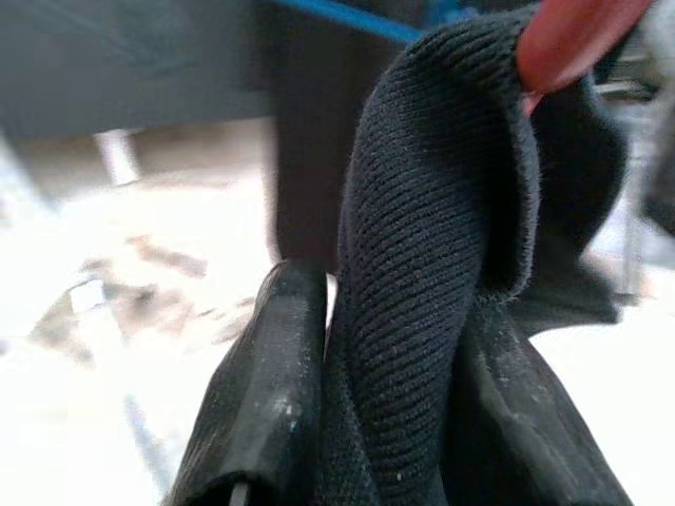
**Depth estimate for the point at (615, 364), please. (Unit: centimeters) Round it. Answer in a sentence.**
It's roughly 87 cm from the lens.

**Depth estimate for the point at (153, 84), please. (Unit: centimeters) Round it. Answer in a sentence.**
It's roughly 90 cm from the lens.

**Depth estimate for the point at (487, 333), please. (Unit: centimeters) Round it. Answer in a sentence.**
It's roughly 6 cm from the lens.

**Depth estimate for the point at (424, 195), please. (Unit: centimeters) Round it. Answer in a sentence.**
It's roughly 6 cm from the lens.

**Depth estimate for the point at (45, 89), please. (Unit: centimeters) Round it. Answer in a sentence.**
It's roughly 85 cm from the lens.

